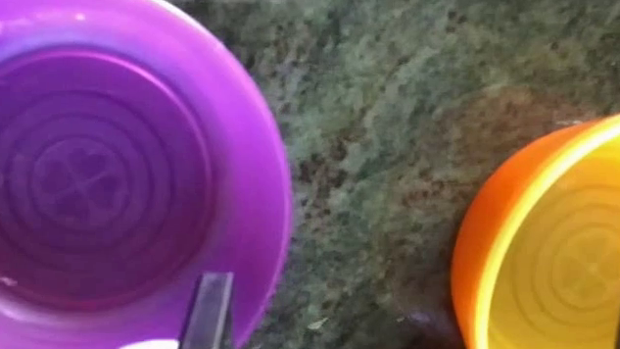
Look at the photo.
### The purple bowl at (48,165) from the lime-green bowl at (568,247), distance?
0.181 metres

### Of the lime-green bowl at (568,247) and the purple bowl at (48,165), which one is farther from the camera?
The lime-green bowl

### What's the distance between point (241,250) and point (605,259)?
0.137 metres

### What is the distance between the camera and point (484,142)?
0.250 metres

### Report the depth value at point (605,259).
0.264 metres

### What depth does the camera see point (279,286) at?
0.245 metres

### Please report the distance between the lens and point (375,313).
0.254 metres

